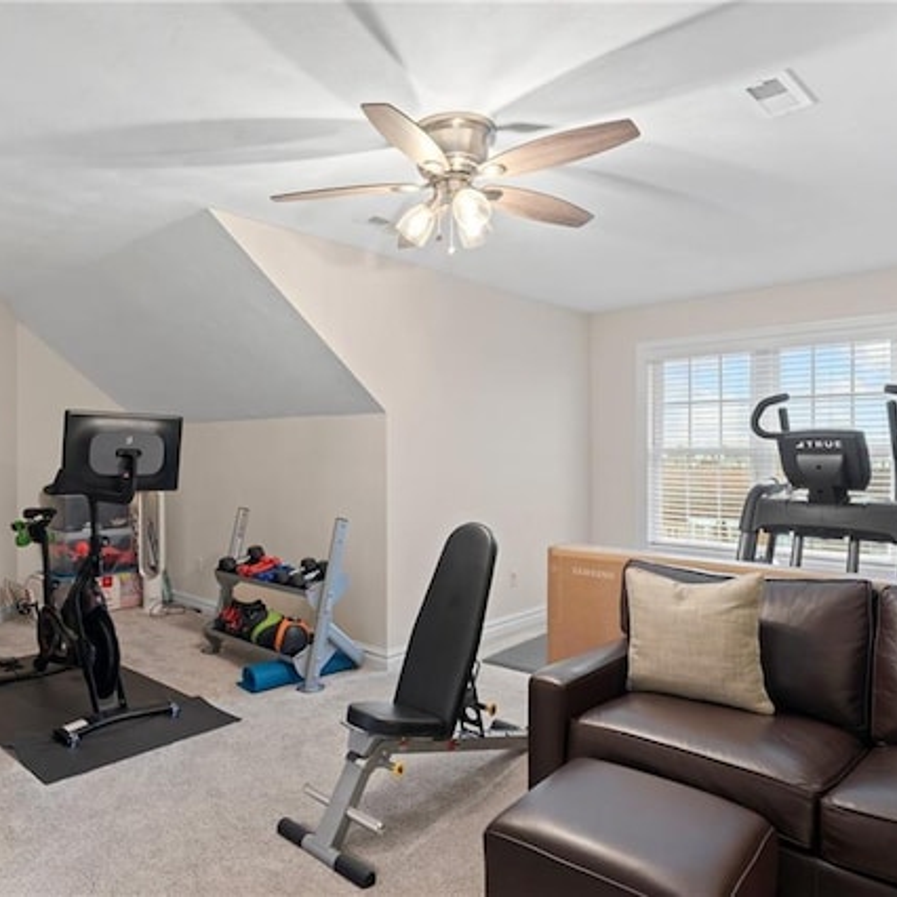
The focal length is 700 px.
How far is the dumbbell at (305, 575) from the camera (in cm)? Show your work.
Edges: (278, 573), (326, 573)
Real span: about 28.3 cm
Apparent span = 326 - 278 = 48 px
Depth = focal length * real span / apparent span = 700 * 28.3 / 48 = 412.7 cm
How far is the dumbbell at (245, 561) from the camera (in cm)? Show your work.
Edges: (216, 570), (265, 552)
Real span: about 33.5 cm
Apparent span = sqrt((265 - 216)^2 + (570 - 552)^2) = 52 px
Depth = focal length * real span / apparent span = 700 * 33.5 / 52 = 451.0 cm
